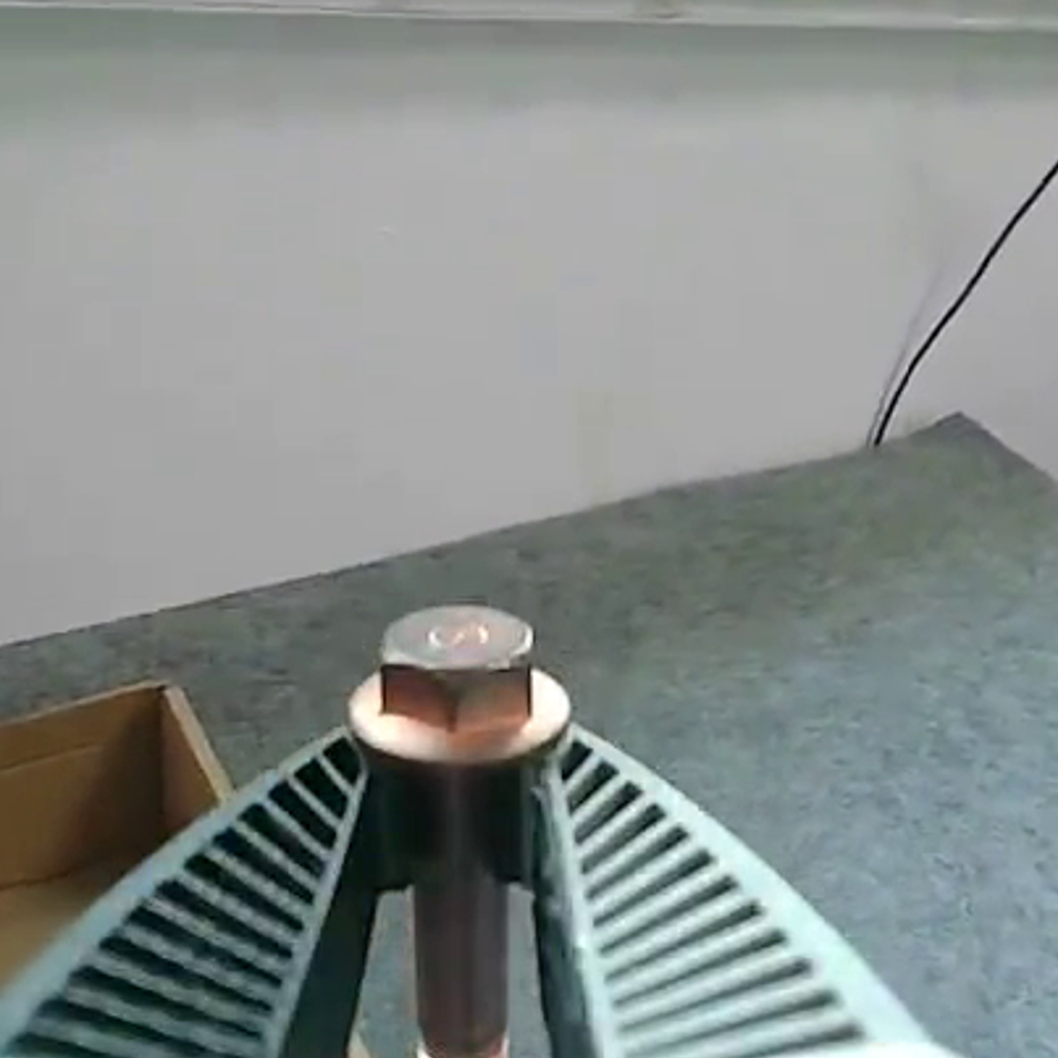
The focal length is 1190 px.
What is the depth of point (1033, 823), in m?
0.456
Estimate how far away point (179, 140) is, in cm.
37.8
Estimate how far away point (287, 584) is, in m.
0.498
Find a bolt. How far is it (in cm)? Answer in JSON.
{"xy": [455, 670], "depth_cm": 10.9}
